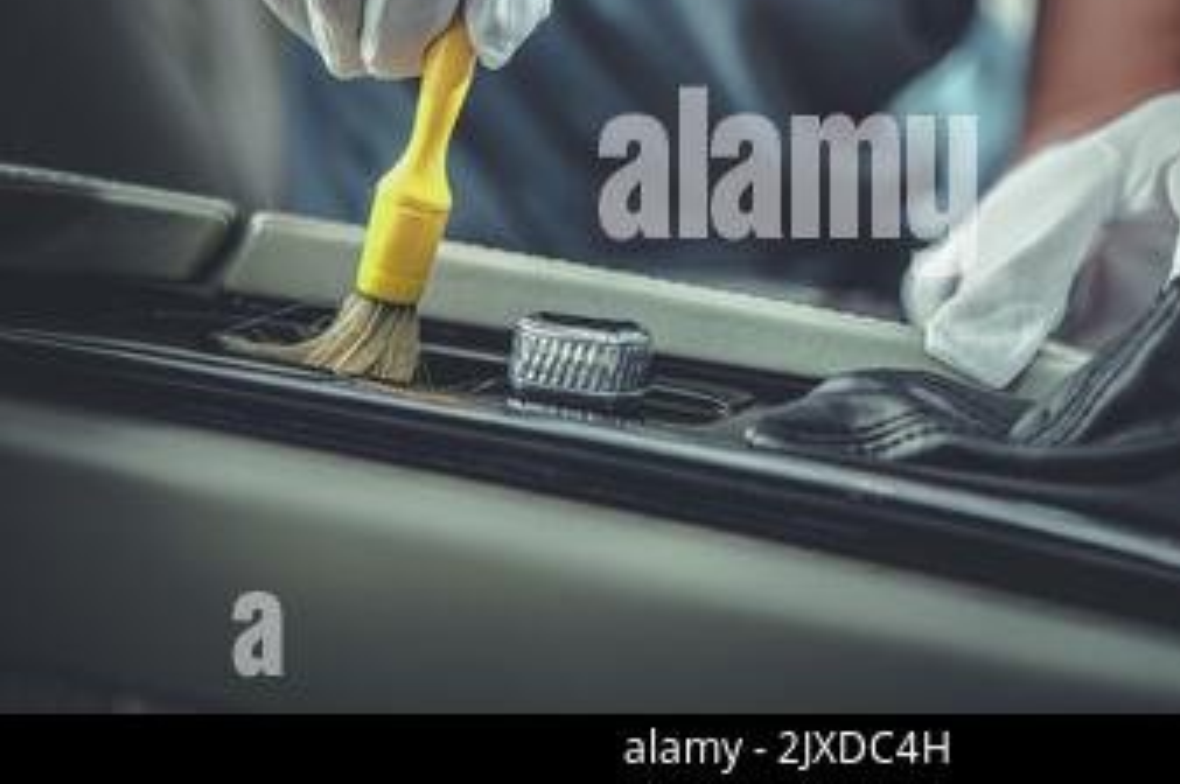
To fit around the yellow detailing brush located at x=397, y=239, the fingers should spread 0.024 m.
